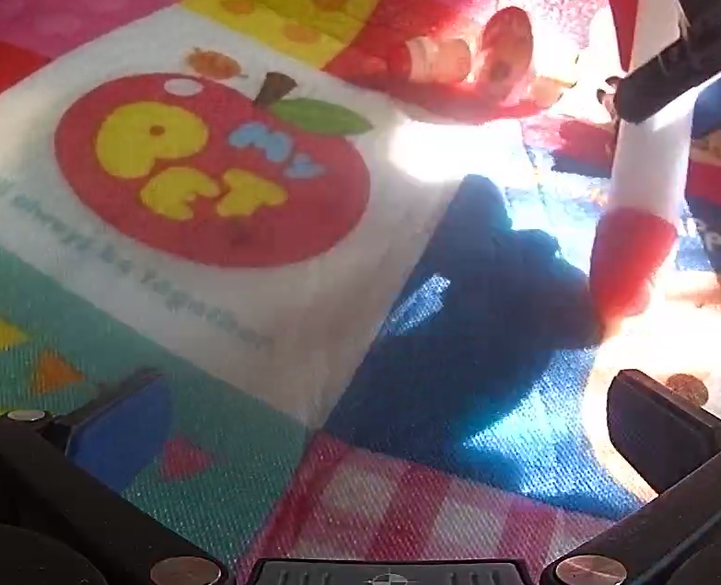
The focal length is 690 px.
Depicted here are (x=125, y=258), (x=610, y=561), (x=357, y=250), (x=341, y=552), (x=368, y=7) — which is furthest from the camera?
(x=368, y=7)

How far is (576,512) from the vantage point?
0.183 metres

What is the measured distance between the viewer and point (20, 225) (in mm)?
222

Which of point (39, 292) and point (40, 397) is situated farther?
point (39, 292)

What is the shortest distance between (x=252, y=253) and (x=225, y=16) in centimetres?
19.2

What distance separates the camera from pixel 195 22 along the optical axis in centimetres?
35.0

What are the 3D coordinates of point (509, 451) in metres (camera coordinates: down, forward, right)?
(0.048, 0.199, 0.044)

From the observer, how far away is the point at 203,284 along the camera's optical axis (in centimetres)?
22.8

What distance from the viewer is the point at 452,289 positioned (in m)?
0.250

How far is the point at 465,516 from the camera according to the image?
0.595 ft

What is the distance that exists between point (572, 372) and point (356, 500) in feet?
0.290

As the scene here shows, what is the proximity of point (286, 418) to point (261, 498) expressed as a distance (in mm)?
28

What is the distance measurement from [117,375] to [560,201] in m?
0.203

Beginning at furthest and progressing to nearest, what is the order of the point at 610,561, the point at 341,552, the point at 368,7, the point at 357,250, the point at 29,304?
the point at 368,7, the point at 357,250, the point at 29,304, the point at 341,552, the point at 610,561

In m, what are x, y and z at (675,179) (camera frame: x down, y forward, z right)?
(-0.038, 0.227, 0.113)

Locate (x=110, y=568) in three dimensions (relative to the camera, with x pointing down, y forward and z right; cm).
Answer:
(3.1, 6.9, -2.8)

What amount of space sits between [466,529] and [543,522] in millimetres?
22

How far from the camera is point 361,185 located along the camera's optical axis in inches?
11.26

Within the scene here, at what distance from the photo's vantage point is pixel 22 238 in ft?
0.718

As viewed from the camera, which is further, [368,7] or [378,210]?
[368,7]

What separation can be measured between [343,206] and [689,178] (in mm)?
186

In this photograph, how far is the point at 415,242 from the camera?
0.876ft

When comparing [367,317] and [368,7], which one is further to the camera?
[368,7]
